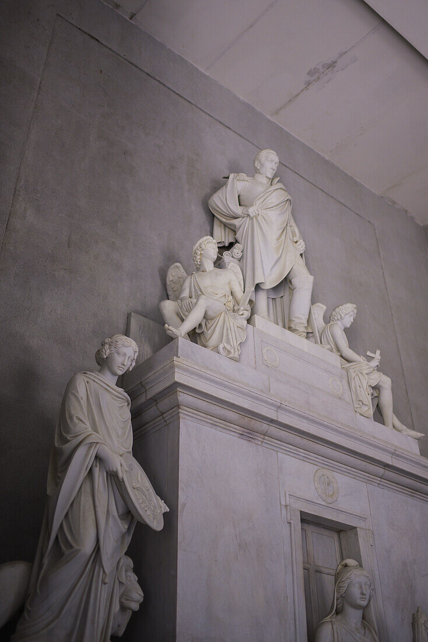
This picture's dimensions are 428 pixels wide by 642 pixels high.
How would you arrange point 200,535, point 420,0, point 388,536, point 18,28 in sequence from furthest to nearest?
1. point 420,0
2. point 18,28
3. point 388,536
4. point 200,535

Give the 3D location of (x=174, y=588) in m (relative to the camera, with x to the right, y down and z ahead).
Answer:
(-0.24, 1.66, 4.01)

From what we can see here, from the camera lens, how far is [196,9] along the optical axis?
8445 mm

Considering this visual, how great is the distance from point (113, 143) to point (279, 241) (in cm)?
214

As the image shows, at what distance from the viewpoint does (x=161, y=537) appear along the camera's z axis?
14.2ft

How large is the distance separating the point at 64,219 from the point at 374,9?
5298 mm

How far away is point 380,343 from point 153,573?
560 centimetres

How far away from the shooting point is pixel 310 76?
30.9 ft

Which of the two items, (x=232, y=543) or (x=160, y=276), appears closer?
(x=232, y=543)

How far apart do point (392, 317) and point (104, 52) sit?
5401mm

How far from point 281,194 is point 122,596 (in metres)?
4.92

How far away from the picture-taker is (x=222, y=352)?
5348 millimetres

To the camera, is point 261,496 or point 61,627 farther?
point 261,496

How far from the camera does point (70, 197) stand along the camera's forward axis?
250 inches

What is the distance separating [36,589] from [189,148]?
227 inches

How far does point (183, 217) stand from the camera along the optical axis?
7.46 metres

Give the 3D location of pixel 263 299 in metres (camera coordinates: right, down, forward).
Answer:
(0.52, -0.22, 6.79)

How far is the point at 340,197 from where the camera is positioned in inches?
401

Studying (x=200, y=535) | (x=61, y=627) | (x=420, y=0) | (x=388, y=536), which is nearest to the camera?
(x=61, y=627)

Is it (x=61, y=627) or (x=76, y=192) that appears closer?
(x=61, y=627)

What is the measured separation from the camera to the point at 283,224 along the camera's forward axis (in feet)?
24.1

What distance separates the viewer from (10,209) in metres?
5.75

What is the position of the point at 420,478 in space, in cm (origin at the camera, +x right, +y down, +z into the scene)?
(200, 153, 627)
